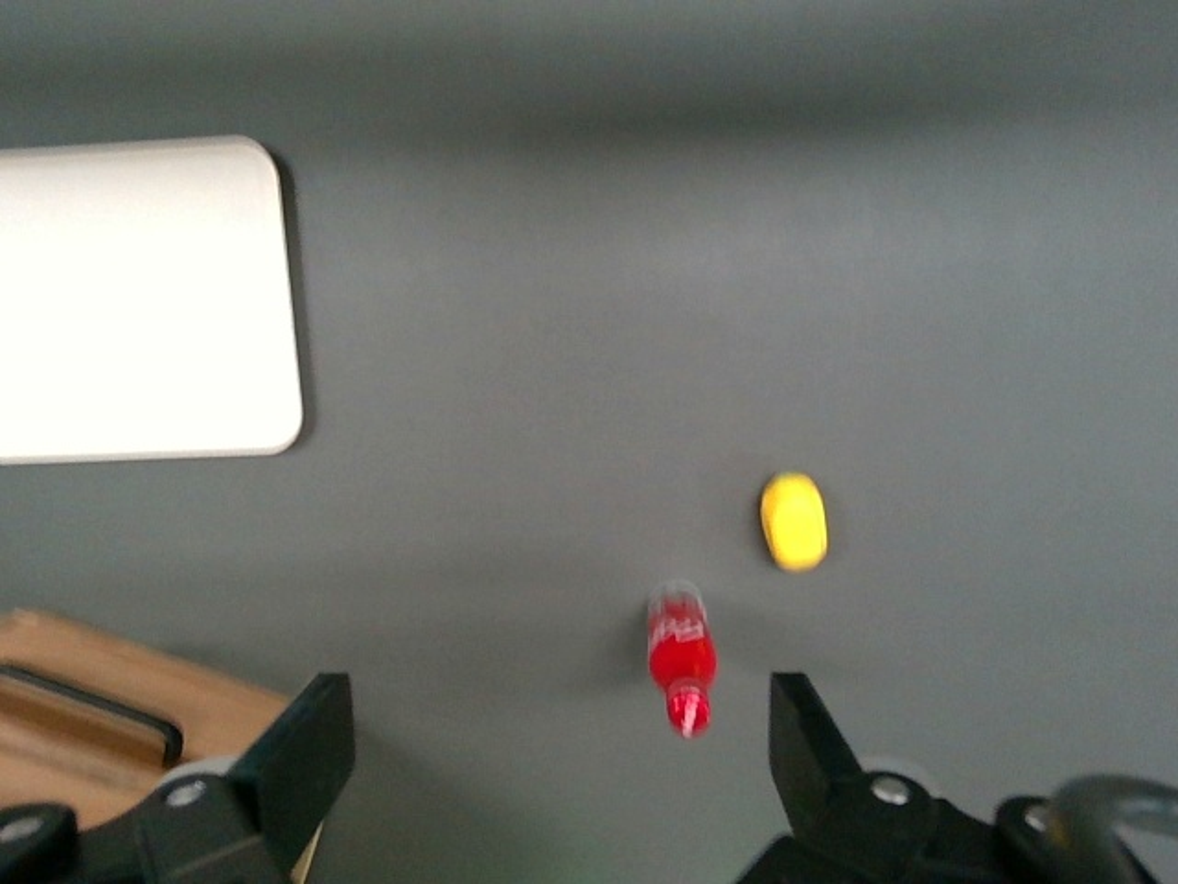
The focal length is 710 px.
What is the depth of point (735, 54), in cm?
57.8
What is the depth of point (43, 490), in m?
0.66
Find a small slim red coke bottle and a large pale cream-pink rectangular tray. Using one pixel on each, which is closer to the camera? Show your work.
Small slim red coke bottle: pixel (680, 658), depth ≈ 51.4 cm
Large pale cream-pink rectangular tray: pixel (138, 304), depth ≈ 62.5 cm
Comparison: 51.4 < 62.5
Answer: small slim red coke bottle
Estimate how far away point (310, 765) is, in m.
0.12
